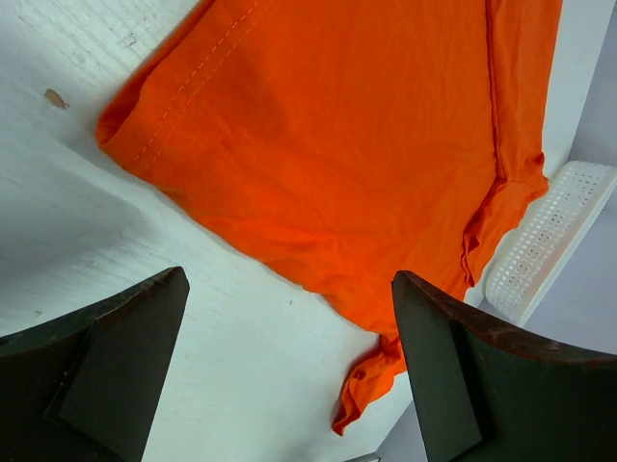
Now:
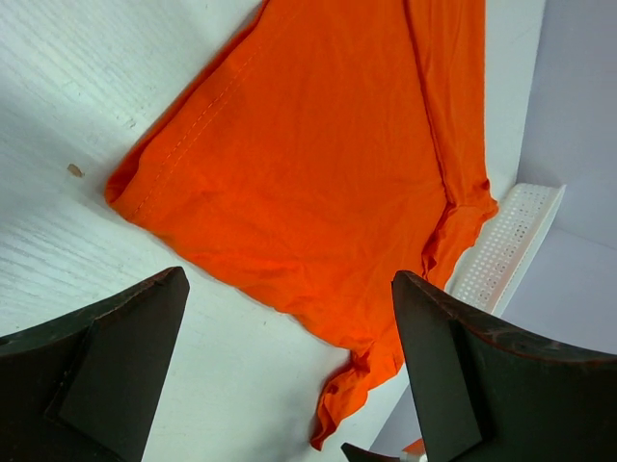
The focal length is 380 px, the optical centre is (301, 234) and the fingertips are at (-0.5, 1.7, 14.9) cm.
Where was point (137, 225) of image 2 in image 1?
[139, 177]
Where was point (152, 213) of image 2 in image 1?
[158, 162]
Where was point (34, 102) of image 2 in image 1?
out of view
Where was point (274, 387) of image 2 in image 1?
[297, 371]
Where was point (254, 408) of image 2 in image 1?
[275, 393]
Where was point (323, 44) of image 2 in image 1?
out of view
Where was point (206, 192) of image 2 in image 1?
[227, 141]
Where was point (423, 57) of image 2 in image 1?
out of view
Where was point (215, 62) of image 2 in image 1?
out of view
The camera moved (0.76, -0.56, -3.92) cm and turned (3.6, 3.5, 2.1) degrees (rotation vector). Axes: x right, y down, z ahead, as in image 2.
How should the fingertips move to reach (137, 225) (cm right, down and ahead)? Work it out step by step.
Same point in image 1: (139, 177)
Lens distortion: small
Without the rotation = (139, 177) rotated by (-3.6, -3.5, -2.1) degrees = (110, 206)
Shift in x = 110 - 137 = -27 px
Pixels from centre = 110 - 301 = -191 px
Depth = (focal length * move right - pixels from centre * move ahead) / shift = (380 * 0.76 - (-191) * (-3.92)) / (-27) = (288.8 - 748.72) / (-27) = -459.92 / (-27) = 17.0 cm
Right of the camera = (x - centre x) * depth / focal length = (137 - 301) * 17.0 / 380 = -7.3 cm
Down from the camera = (y - centre y) * depth / focal length = (225 - 234) * 17.0 / 380 = -0.4 cm
From the fingertips = (right, down, depth) - fingertips = (-7.3, -0.4, 17.0) - (-0.5, 1.7, 14.9) = (-6.8, -2.1, 2.1) cm
Between the fingers? no
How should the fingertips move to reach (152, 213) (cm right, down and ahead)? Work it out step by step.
Same point in image 1: (158, 162)
Lens distortion: small
Without the rotation = (158, 162) rotated by (-3.6, -3.5, -2.1) degrees = (130, 191)
Shift in x = 130 - 152 = -22 px
Pixels from centre = 130 - 301 = -171 px
Depth = (focal length * move right - pixels from centre * move ahead) / shift = (380 * 0.76 - (-171) * (-3.92)) / (-22) = (288.8 - 670.32) / (-22) = -381.52 / (-22) = 17.3 cm
Right of the camera = (x - centre x) * depth / focal length = (152 - 301) * 17.3 / 380 = -6.8 cm
Down from the camera = (y - centre y) * depth / focal length = (213 - 234) * 17.3 / 380 = -1.0 cm
From the fingertips = (right, down, depth) - fingertips = (-6.8, -1.0, 17.3) - (-0.5, 1.7, 14.9) = (-6.3, -2.7, 2.4) cm
Between the fingers? no
